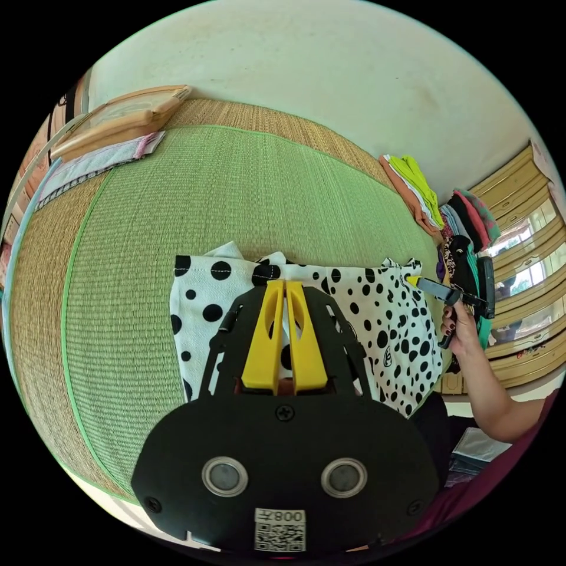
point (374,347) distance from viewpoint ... 296 millimeters.
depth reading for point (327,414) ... 46 millimeters.
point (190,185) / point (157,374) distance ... 319 millimeters.
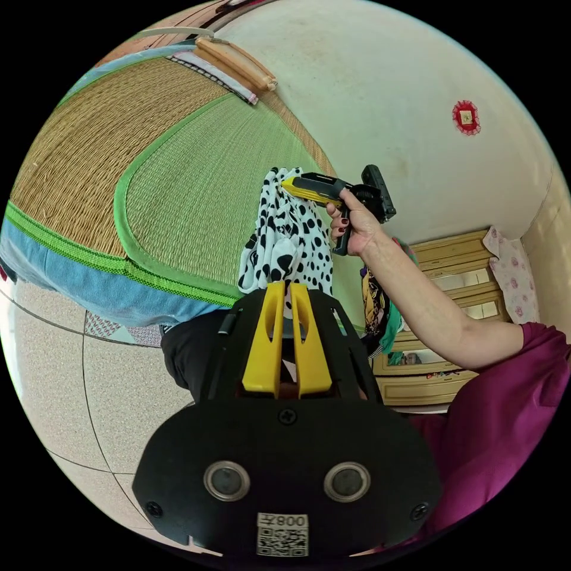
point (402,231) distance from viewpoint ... 1729 millimeters.
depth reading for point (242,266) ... 268 millimeters.
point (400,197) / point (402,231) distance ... 609 millimeters.
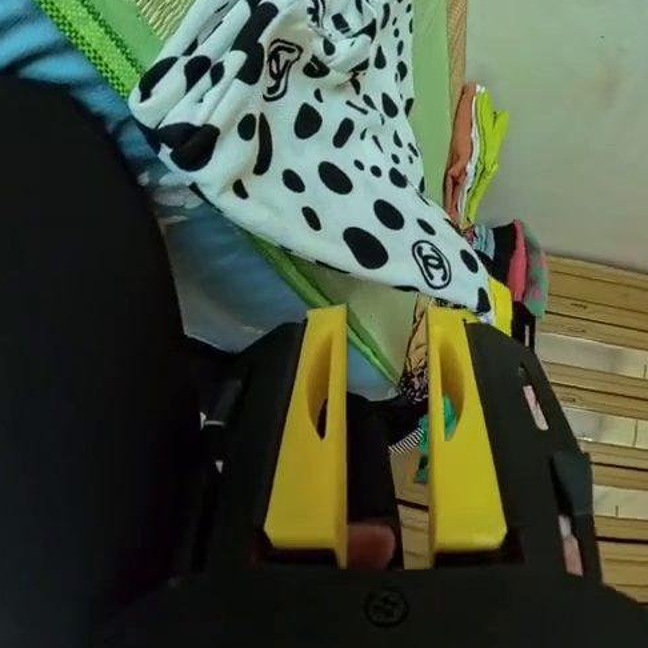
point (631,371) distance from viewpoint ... 1752 millimeters.
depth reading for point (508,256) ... 1654 millimeters.
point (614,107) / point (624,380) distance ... 1581 millimeters.
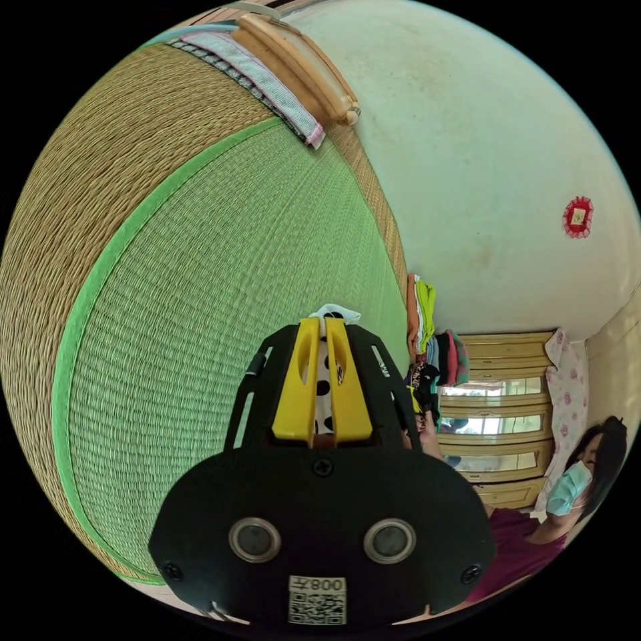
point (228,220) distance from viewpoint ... 162 millimeters.
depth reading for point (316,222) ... 296 millimeters.
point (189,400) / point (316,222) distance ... 312 millimeters.
